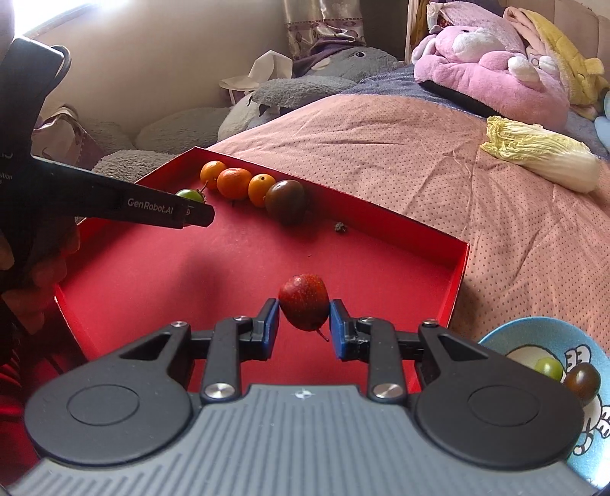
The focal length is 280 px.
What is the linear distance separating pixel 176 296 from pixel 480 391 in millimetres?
224

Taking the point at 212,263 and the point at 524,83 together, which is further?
the point at 524,83

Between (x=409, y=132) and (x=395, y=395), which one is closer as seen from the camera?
(x=395, y=395)

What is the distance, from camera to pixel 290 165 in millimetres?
338

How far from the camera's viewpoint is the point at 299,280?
5.47 inches

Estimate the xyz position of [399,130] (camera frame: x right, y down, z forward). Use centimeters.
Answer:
(14.4, -16.5, 39.3)

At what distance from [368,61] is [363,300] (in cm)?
121.5

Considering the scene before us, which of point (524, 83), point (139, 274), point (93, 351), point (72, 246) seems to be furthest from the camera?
point (524, 83)

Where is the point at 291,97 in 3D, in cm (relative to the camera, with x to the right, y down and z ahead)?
(-3.9, -42.0, 77.5)

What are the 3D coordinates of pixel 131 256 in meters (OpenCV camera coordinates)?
(-0.174, 0.017, 0.250)

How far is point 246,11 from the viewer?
3.367 feet

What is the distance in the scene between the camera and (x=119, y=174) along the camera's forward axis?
62.4 centimetres

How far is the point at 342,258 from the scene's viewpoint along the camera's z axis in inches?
9.43

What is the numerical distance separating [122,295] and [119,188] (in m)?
0.149

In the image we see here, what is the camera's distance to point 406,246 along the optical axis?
23.7 centimetres

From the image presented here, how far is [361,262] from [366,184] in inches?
4.43

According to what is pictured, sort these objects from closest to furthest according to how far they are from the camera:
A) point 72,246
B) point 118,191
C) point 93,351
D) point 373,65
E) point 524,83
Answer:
point 118,191 < point 72,246 < point 93,351 < point 524,83 < point 373,65

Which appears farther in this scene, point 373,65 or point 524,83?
point 373,65

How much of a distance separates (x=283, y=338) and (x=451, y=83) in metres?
0.550

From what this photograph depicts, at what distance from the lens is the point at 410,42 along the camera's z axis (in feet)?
3.425

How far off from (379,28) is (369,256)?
1497mm

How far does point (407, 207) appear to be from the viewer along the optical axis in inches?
10.93

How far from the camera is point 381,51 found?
44.18 inches
